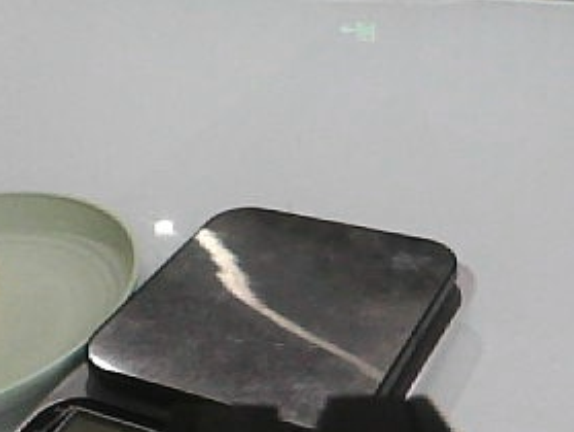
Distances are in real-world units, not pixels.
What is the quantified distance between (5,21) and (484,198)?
56.0 centimetres

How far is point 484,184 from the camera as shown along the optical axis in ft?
2.03

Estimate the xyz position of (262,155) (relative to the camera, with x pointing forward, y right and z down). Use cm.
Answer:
(68.1, -1.7, -4.1)

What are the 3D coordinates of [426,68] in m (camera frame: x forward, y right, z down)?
(0.780, 0.108, -0.113)

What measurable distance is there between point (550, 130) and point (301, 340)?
12.16 inches

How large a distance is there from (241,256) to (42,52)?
1.515 feet

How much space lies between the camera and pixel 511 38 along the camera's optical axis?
818 millimetres

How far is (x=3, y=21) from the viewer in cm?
97.0

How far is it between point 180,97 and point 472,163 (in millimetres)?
246

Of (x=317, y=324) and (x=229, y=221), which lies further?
(x=229, y=221)

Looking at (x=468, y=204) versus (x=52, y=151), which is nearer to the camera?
(x=468, y=204)

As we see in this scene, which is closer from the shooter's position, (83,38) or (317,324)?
(317,324)

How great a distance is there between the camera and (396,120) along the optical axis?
0.71 m

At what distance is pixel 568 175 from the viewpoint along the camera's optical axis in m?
0.62

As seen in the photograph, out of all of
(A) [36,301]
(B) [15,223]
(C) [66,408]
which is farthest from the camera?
(B) [15,223]

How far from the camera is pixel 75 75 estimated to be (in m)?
0.84

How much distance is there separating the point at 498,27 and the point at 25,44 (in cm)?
41.8

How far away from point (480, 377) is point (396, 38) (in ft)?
1.44

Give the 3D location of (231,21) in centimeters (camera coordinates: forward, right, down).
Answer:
(91.6, -5.0, -17.7)

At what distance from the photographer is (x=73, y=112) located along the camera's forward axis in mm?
771

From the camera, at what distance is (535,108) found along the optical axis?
2.317 feet

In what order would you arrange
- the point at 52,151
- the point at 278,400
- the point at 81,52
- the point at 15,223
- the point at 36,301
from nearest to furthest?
the point at 278,400 → the point at 36,301 → the point at 15,223 → the point at 52,151 → the point at 81,52

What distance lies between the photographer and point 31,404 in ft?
1.54
